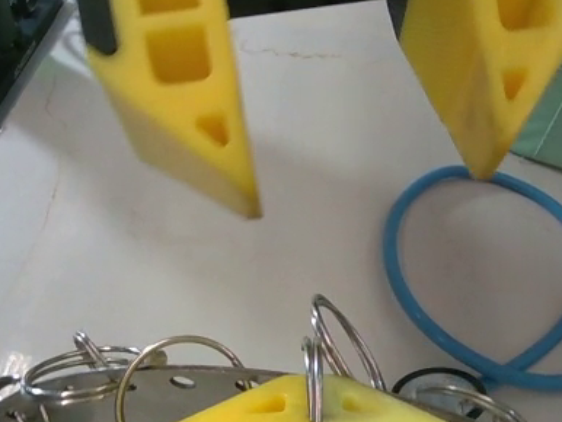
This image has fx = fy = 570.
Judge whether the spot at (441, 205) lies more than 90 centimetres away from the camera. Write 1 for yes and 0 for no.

0

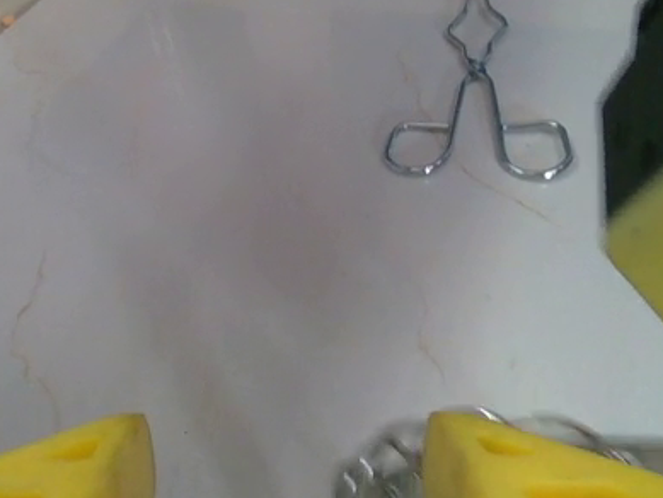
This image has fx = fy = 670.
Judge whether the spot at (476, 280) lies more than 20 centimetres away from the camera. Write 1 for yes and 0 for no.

1

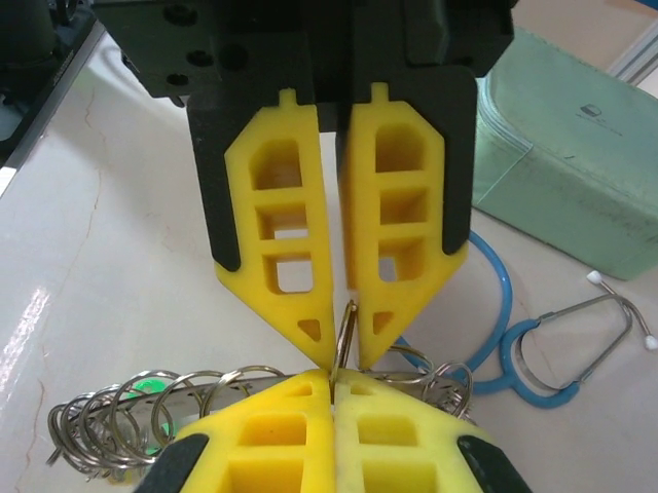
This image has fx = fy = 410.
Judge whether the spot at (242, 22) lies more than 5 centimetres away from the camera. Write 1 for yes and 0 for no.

1

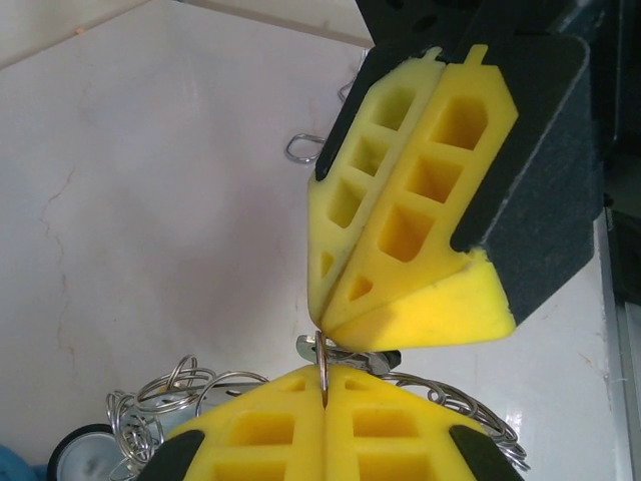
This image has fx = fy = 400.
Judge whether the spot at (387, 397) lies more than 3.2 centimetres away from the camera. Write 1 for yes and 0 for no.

1

